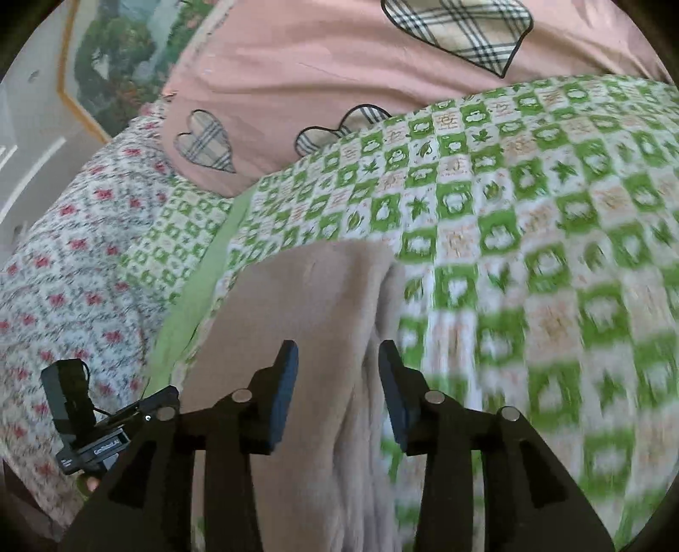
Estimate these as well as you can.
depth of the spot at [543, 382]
11.3 centimetres
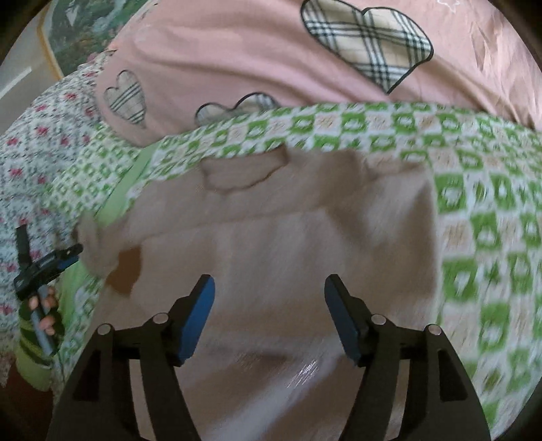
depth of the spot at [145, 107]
40.7 centimetres
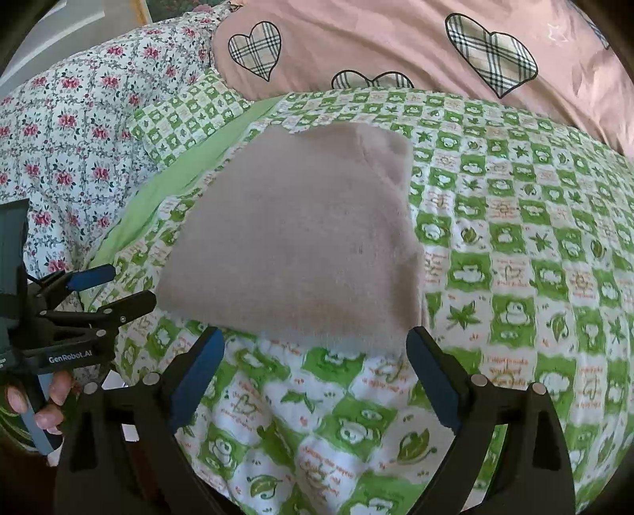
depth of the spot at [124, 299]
13.5 centimetres
